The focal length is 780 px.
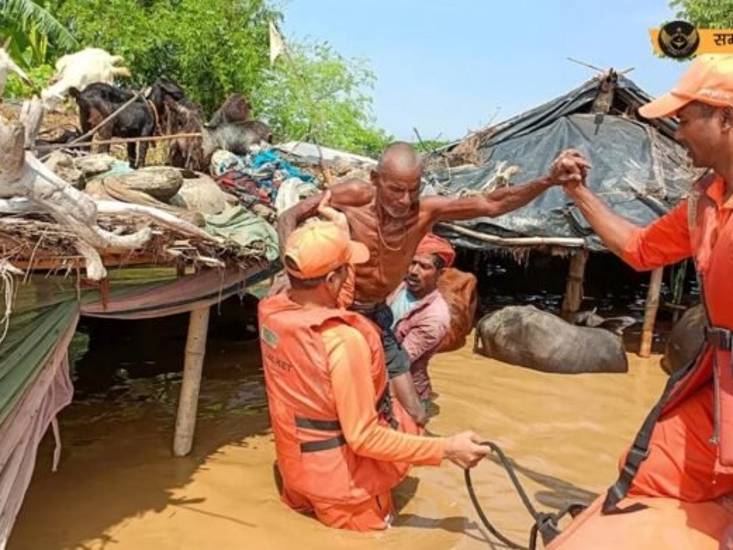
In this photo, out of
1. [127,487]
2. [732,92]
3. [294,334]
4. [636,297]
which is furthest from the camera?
[636,297]

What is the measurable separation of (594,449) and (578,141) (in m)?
5.16

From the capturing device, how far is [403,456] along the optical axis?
3.53 metres

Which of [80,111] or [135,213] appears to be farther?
[80,111]

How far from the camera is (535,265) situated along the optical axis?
43.7 ft

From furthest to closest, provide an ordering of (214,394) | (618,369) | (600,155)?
(600,155) → (618,369) → (214,394)

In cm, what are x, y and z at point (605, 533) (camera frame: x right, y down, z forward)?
(82, 89, 267)

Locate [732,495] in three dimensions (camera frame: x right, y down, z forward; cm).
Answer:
(128, 77, 270)

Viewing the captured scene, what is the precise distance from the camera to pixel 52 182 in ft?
10.7

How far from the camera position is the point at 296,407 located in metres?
3.77

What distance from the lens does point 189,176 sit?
5732 millimetres

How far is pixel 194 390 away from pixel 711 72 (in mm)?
3531

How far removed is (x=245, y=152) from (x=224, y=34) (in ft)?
28.2

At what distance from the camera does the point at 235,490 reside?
173 inches

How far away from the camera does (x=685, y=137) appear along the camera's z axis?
255 cm

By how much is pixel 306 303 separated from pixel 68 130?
4.95 m

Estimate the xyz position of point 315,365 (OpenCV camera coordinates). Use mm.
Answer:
(-233, 415, 3610)

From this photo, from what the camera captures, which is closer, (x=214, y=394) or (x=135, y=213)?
(x=135, y=213)

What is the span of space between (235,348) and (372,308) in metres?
3.14

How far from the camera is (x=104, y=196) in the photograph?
4.51 m

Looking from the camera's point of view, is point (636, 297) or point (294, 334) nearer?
point (294, 334)

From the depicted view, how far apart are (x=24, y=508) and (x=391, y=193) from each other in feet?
8.33

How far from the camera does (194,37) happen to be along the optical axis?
53.8ft
